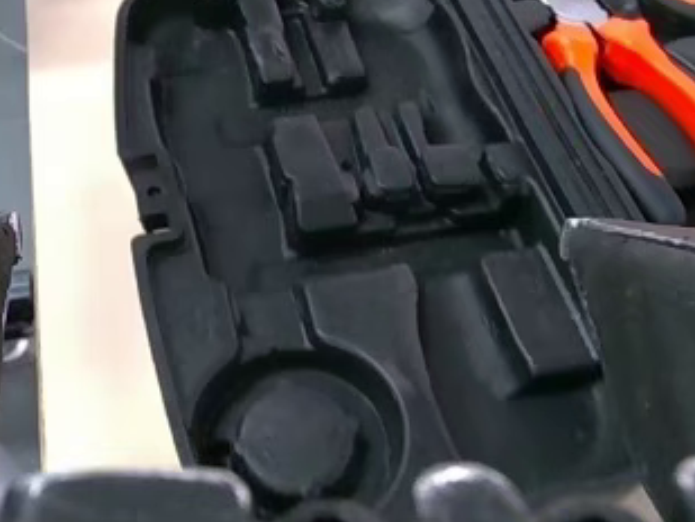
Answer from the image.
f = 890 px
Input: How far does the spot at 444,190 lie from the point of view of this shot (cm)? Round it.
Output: around 30 centimetres
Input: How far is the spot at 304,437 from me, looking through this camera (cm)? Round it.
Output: around 26 centimetres
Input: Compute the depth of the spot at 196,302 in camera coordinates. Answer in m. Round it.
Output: around 0.27 metres
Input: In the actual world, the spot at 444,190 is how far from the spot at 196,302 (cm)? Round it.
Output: around 9 centimetres
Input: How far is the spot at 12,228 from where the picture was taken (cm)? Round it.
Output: around 10 centimetres
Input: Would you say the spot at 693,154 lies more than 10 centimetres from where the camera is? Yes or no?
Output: yes
